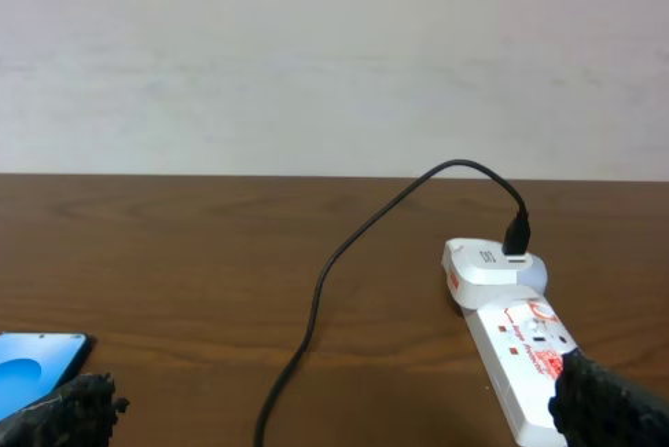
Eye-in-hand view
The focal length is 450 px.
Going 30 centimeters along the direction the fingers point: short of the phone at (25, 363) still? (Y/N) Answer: N
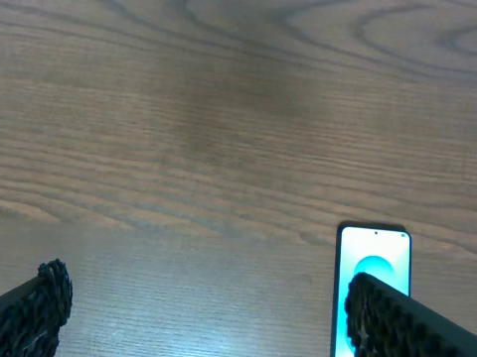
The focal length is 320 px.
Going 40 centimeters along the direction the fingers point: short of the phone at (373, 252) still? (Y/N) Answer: N
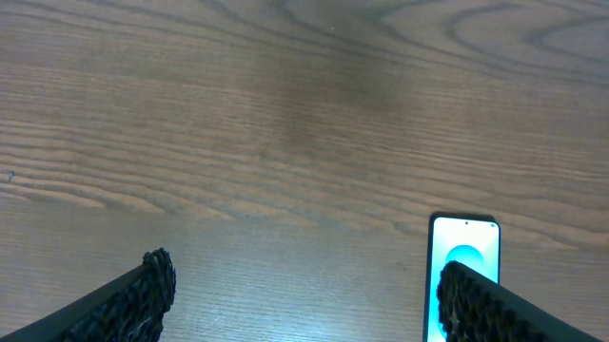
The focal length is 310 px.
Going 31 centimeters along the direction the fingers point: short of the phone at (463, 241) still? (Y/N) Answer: N
